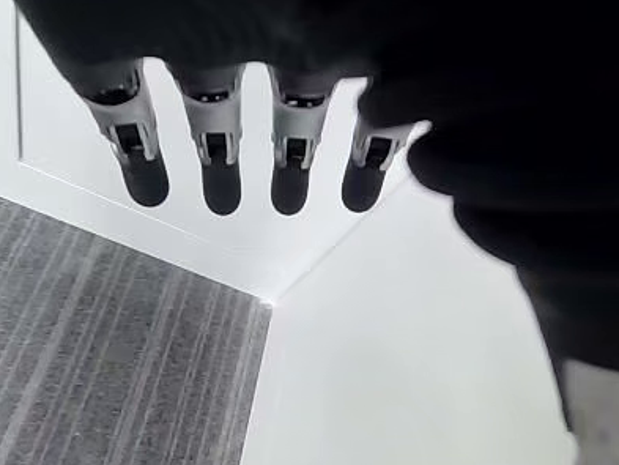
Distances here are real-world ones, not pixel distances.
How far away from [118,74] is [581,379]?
4.15 inches

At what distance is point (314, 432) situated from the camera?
52.5 centimetres

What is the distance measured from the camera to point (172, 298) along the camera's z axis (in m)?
0.70

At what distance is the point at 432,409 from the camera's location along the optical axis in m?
0.39

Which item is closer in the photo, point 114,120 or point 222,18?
point 222,18

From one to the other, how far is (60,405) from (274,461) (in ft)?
0.89

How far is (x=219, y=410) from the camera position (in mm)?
657

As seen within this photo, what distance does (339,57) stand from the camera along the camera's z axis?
7.1 cm

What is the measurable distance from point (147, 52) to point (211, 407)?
0.64 m

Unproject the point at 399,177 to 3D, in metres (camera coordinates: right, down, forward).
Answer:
(0.098, -0.061, 0.532)

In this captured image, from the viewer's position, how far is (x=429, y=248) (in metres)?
0.48

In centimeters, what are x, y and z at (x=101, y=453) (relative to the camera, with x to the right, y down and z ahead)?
(-25.6, 27.0, 56.8)

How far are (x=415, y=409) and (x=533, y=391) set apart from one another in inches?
4.42

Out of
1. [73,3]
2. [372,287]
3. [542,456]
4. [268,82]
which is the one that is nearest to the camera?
[73,3]

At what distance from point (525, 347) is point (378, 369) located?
165mm

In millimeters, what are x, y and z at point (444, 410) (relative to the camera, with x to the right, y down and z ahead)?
(108, 142, 380)

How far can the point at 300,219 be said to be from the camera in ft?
1.95

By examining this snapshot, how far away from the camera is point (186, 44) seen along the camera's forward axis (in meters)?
0.08

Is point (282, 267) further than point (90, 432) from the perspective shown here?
Yes

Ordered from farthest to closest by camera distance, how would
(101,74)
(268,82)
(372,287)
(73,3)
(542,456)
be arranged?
(372,287), (268,82), (542,456), (101,74), (73,3)

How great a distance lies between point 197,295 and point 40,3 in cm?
67.6

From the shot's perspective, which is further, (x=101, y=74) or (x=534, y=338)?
(x=534, y=338)

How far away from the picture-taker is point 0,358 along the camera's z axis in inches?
22.23
